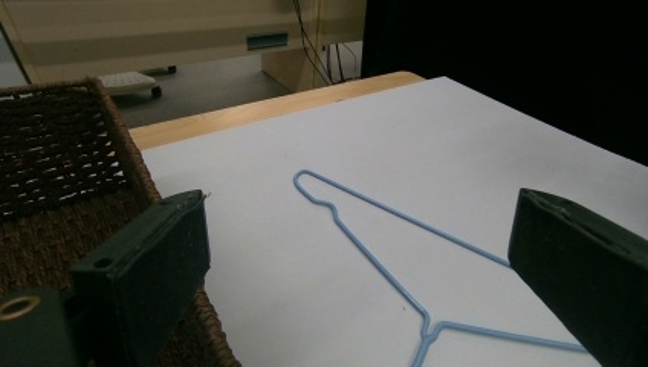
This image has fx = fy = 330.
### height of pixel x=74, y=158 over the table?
around 51 millimeters

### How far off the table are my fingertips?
around 169 millimeters

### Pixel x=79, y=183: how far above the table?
around 23 millimeters

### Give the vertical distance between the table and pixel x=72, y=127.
around 81 millimeters

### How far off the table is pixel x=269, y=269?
around 0 millimeters

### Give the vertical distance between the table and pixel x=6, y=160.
around 63 millimeters

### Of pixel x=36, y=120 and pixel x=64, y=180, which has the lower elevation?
pixel x=64, y=180

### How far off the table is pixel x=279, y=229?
around 0 millimeters

